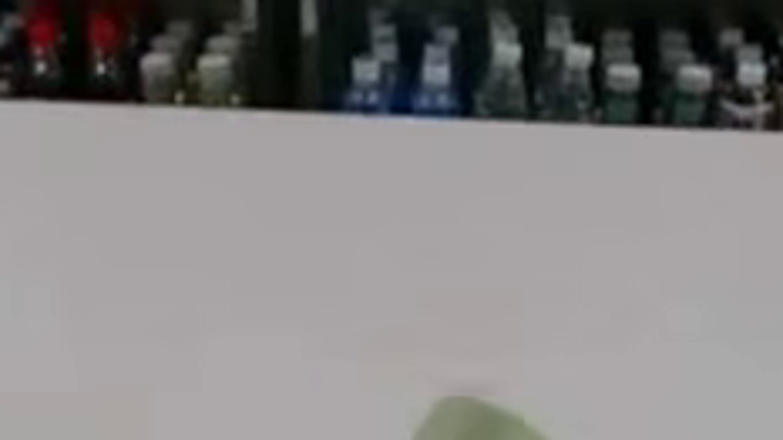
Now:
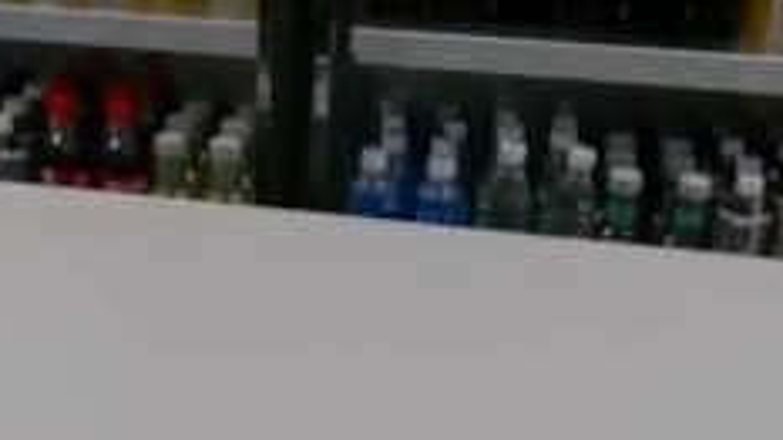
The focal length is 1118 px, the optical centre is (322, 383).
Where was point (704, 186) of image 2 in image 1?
[704, 78]
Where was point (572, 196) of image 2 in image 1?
[570, 96]
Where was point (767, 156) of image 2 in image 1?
[768, 44]
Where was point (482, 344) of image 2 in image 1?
[497, 235]
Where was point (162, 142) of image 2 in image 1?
[149, 65]
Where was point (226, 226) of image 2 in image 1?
[226, 133]
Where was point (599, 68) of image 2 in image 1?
out of view
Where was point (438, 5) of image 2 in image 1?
out of view
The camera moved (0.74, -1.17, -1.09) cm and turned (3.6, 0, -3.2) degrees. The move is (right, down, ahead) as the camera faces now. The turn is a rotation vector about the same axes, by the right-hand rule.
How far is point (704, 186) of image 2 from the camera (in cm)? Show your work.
Match in image 1: (704, 78)
Lens distortion: small
Corrected for the turn = (704, 78) rotated by (-3.6, 0, 3.2) degrees = (713, 174)
Disparity in y = 174 − 186 = -12 px
Pixels from centre = 174 − 383 = -209 px
Depth = (focal length × move down − pixels from centre × move ahead) ÷ disparity = (1118 × (-1.17) − (-209) × (-1.09)) ÷ (-12) = (-1308.06 − 227.81) ÷ (-12) = -1535.87 ÷ (-12) = 128.0 cm
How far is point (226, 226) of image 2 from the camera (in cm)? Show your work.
Match in image 1: (226, 133)
Lens distortion: small
Corrected for the turn = (226, 133) rotated by (-3.6, 0, 3.2) degrees = (239, 201)
Disparity in y = 201 − 226 = -25 px
Pixels from centre = 201 − 383 = -182 px
Depth = (focal length × move down − pixels from centre × move ahead) ÷ disparity = (1118 × (-1.17) − (-182) × (-1.09)) ÷ (-25) = (-1308.06 − 198.38) ÷ (-25) = -1506.44 ÷ (-25) = 60.3 cm
